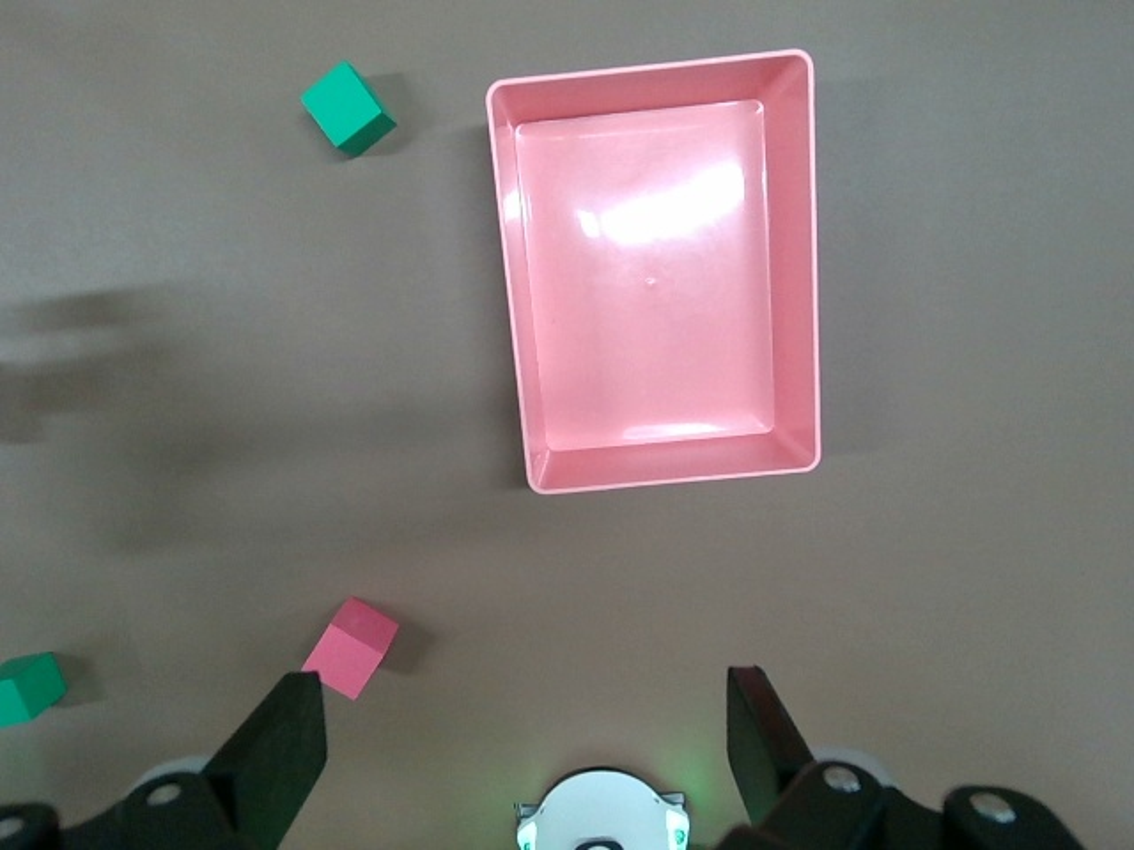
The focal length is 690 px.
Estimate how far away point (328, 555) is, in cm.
69.6
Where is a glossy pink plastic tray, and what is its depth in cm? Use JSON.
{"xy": [796, 268], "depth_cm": 56.4}
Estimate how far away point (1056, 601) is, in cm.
69.2
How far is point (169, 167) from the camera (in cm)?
61.2
